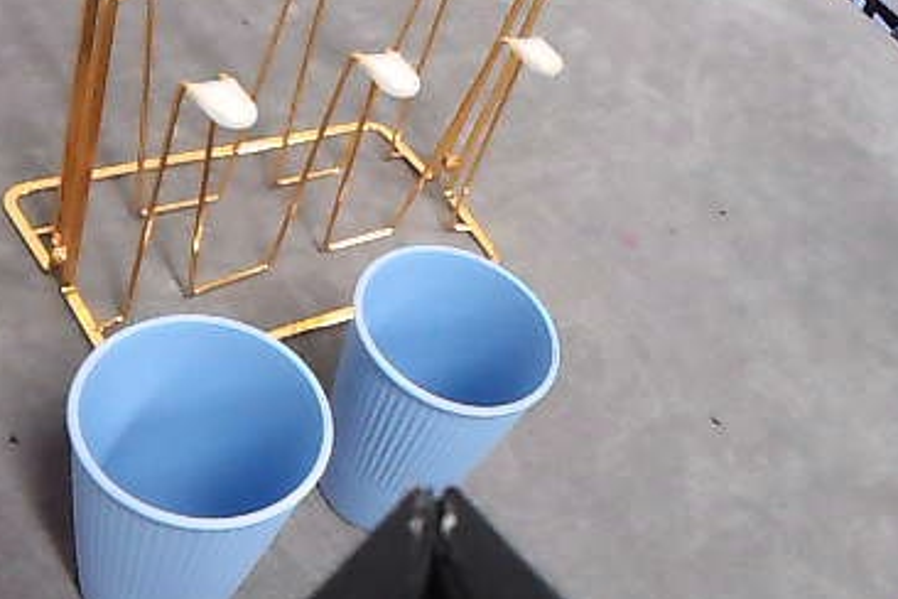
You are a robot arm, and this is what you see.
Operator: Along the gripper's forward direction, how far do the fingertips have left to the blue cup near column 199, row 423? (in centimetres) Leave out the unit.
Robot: 25.2
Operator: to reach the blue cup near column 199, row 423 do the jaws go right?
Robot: No.
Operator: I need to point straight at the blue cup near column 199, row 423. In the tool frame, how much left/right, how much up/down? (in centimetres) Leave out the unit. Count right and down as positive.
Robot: (-8.5, 11.3)
